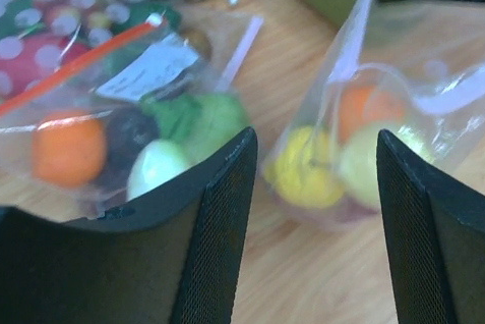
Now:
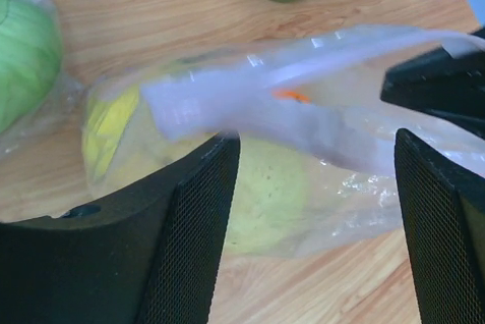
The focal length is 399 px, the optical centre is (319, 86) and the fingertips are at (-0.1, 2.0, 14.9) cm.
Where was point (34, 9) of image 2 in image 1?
[228, 96]
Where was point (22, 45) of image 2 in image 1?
[229, 117]
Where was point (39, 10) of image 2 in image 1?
[230, 96]
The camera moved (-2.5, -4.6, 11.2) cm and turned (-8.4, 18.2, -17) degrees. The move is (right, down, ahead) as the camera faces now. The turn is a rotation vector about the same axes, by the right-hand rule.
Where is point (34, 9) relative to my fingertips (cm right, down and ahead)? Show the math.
Match in image 1: (228, 96)
Lens distortion: too large to triangulate
Depth by eye ≈ 25.9 cm
Right of the camera ≈ -18.8 cm
Down from the camera ≈ -5.1 cm
Offset = (right, down, depth) - fingertips = (-18.8, -5.1, 25.9) - (-0.1, 2.0, 14.9) = (-18.7, -7.1, 11.0) cm
Between the fingers? no
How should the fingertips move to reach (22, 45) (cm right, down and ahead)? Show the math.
Match in image 1: (229, 117)
Lens distortion: too large to triangulate
Depth by eye ≈ 24.2 cm
Right of the camera ≈ -18.3 cm
Down from the camera ≈ -2.5 cm
Offset = (right, down, depth) - fingertips = (-18.3, -2.5, 24.2) - (-0.1, 2.0, 14.9) = (-18.2, -4.5, 9.3) cm
Between the fingers? no
